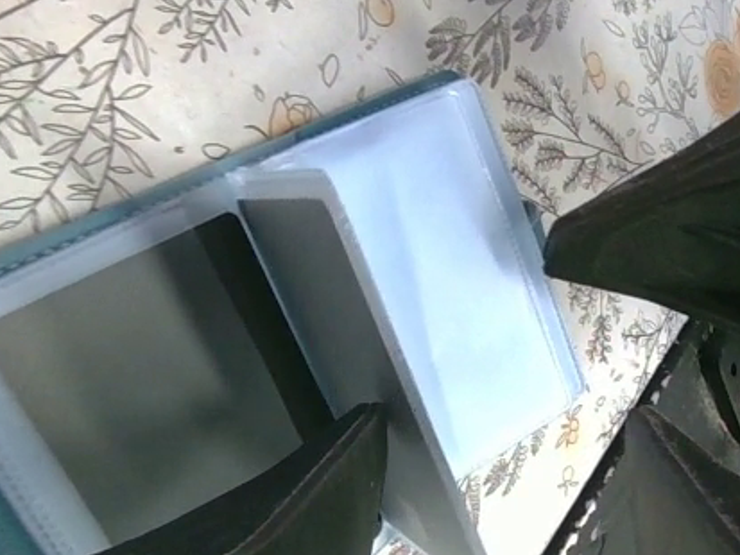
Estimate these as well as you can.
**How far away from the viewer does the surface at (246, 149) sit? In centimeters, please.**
18.5

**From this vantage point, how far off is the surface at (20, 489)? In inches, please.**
5.9

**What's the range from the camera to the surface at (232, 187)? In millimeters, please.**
176

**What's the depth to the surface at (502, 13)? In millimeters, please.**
243

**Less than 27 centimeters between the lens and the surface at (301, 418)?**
yes

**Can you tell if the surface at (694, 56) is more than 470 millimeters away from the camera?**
no

